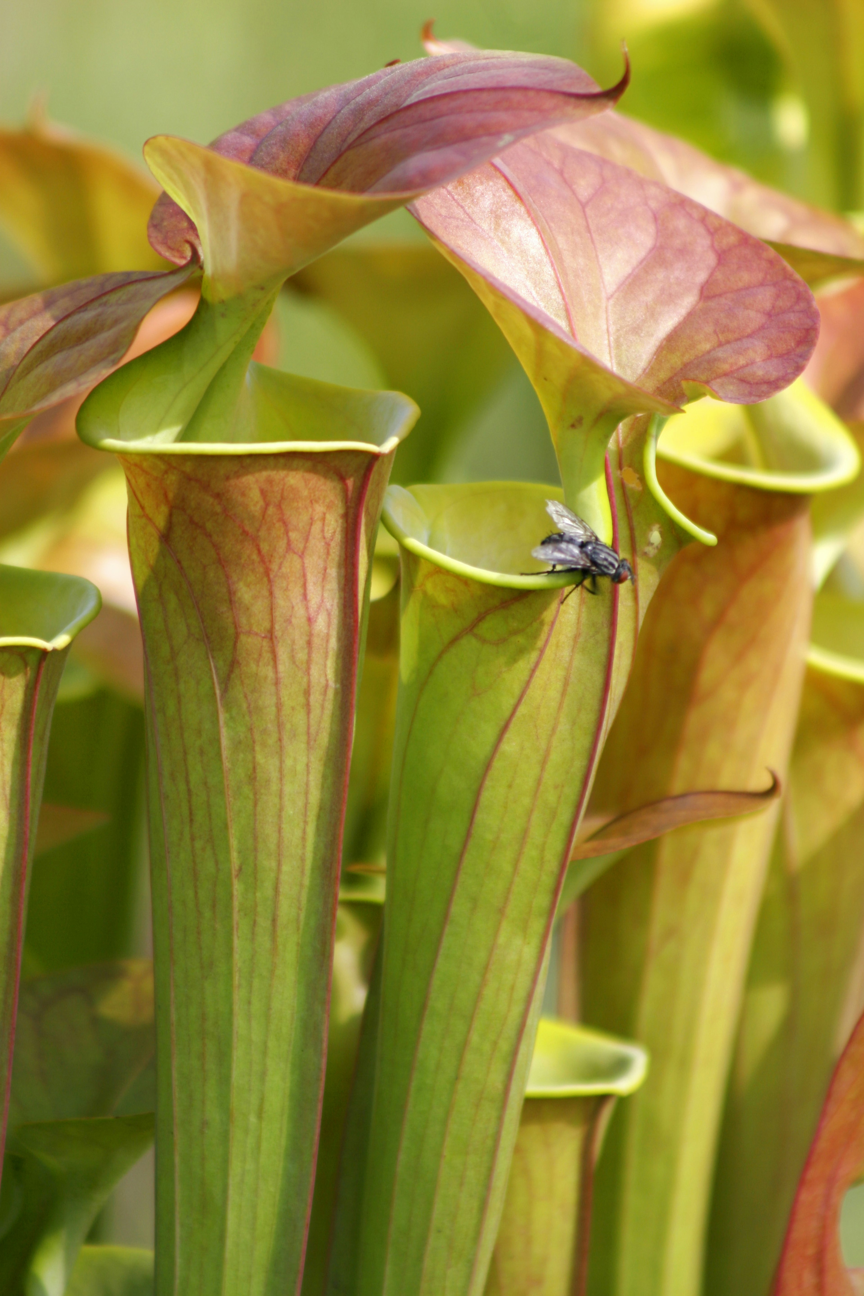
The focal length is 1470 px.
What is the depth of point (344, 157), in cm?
13.4
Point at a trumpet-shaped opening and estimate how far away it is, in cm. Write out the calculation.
Position in the image: (251, 420)
Opposite edges: (78, 423), (417, 415)
Span in pixels = sqrt((417 - 78)^2 + (423 - 415)^2) = 339 px
True span: about 3.6 cm
Depth = focal length * true span / span in pixels = 1470 * 3.6 / 339 = 15.6 cm
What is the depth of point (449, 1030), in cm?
15.3
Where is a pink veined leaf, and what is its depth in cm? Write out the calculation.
Position in the image: (398, 129)
Opposite edges: (157, 202), (627, 70)
Span in pixels = sqrt((627 - 157)^2 + (202 - 70)^2) = 488 px
True span: about 4.3 cm
Depth = focal length * true span / span in pixels = 1470 * 4.3 / 488 = 13.0 cm
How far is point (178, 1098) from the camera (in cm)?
15.2
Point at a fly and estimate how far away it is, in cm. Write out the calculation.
Position in the image: (579, 550)
Opposite edges: (547, 512), (634, 579)
Span in pixels = sqrt((634 - 547)^2 + (579 - 512)^2) = 110 px
True span: about 1.0 cm
Depth = focal length * true span / span in pixels = 1470 * 1.0 / 110 = 13.4 cm
